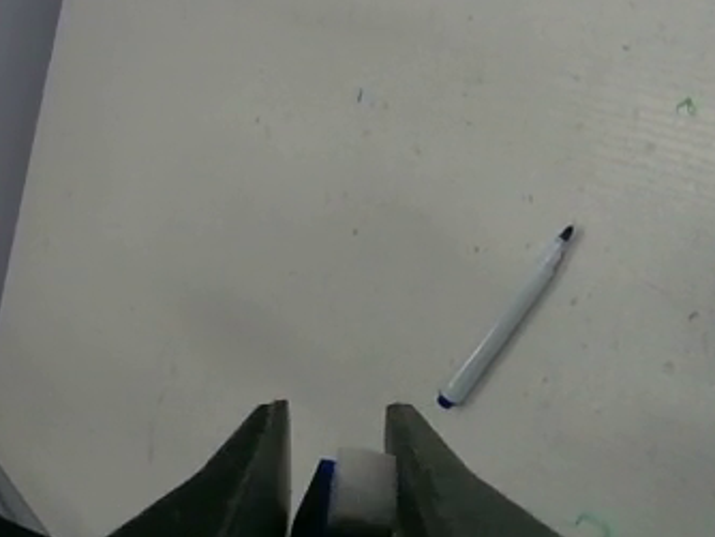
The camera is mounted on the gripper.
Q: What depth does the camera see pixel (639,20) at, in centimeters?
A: 29.5 cm
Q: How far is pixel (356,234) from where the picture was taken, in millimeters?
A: 388 mm
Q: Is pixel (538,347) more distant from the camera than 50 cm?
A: nope
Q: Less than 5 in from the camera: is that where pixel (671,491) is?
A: nope
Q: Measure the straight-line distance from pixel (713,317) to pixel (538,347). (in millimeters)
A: 66 mm
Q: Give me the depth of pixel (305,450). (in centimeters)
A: 40.2 cm
